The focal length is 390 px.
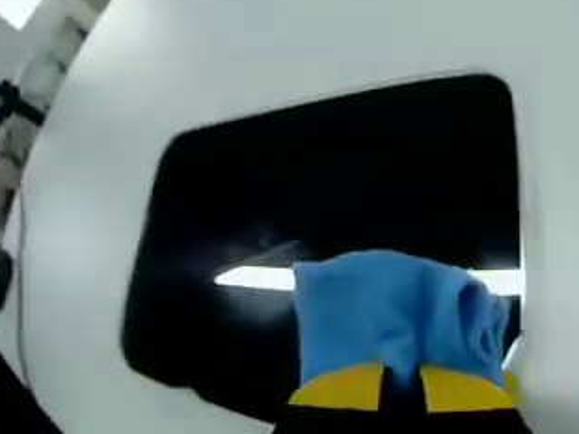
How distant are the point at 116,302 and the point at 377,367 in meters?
0.22

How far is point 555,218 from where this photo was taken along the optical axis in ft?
0.39

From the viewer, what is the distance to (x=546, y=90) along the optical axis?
134 mm

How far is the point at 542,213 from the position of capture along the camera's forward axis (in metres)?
0.12

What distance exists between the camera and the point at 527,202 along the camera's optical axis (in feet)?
0.41

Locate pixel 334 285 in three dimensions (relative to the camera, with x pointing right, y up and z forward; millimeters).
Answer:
(14, -23, 128)

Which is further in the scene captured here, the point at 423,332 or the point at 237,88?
the point at 237,88

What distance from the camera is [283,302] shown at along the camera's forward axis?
6.70 inches

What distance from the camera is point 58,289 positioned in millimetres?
339

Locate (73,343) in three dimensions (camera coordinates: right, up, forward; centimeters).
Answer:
(-19.1, -10.8, 29.0)

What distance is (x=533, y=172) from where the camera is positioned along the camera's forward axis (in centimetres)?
12.7

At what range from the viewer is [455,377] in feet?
0.30

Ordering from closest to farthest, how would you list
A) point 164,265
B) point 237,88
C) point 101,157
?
point 164,265, point 237,88, point 101,157

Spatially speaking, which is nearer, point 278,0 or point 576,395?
point 576,395

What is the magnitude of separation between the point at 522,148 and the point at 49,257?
1.456 feet

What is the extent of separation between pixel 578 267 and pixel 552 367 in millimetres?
37

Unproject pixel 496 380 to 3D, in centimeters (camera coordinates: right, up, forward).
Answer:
(6.0, -5.2, 10.0)

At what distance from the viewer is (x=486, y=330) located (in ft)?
0.33

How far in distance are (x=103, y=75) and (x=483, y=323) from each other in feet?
1.80

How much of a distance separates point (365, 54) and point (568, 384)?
0.19 meters

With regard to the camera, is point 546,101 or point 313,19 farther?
point 313,19

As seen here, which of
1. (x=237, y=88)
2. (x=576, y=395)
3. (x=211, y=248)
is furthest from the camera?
(x=237, y=88)
